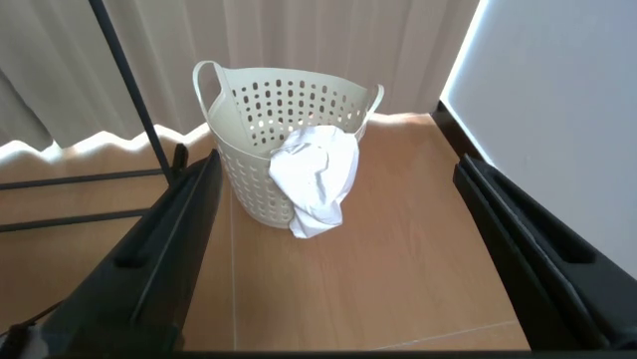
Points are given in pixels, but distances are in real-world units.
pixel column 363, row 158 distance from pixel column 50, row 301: 98.6cm
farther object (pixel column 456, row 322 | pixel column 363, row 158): Pixel column 363, row 158
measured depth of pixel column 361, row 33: 105.4cm
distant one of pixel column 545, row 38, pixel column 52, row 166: Pixel column 52, row 166
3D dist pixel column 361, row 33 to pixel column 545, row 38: 51.4cm
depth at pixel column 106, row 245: 88.0cm
